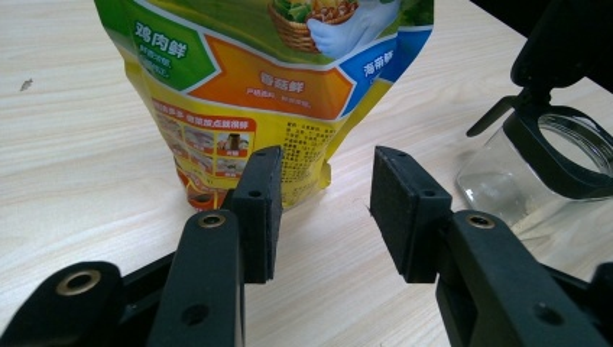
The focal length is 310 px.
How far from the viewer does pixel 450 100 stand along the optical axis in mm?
366

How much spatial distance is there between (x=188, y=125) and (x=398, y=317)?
6.64 inches

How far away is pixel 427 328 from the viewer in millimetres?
198

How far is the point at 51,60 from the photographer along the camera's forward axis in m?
0.273

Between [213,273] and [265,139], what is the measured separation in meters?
0.102

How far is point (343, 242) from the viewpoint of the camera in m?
0.223

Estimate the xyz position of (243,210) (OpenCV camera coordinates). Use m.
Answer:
(-0.015, 0.009, 0.077)

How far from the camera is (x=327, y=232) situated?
0.225m

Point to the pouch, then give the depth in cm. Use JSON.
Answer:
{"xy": [260, 80], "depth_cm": 13.2}

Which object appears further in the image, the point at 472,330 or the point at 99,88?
the point at 99,88

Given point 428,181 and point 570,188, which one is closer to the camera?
point 428,181

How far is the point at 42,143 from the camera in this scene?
0.725 feet

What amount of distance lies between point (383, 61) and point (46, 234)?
213mm

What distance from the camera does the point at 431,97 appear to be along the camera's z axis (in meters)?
0.360

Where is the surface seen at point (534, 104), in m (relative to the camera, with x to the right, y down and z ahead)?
(0.169, -0.051, 0.231)

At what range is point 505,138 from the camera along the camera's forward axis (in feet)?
0.751

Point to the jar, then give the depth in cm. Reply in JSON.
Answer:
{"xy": [535, 166], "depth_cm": 20.6}

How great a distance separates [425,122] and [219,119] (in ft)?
0.829

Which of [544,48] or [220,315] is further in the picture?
[544,48]
